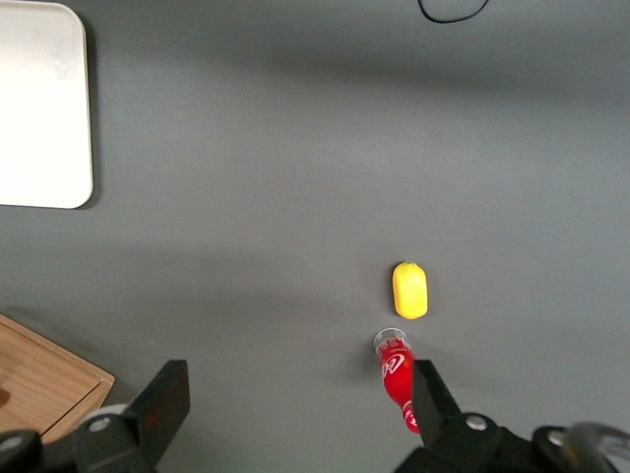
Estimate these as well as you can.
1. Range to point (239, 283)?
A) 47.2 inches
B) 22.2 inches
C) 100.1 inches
B
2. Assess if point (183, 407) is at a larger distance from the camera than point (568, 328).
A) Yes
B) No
B
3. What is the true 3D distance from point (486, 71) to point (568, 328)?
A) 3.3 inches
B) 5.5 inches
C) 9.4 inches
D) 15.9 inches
D
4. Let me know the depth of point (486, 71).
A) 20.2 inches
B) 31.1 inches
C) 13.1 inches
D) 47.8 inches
A
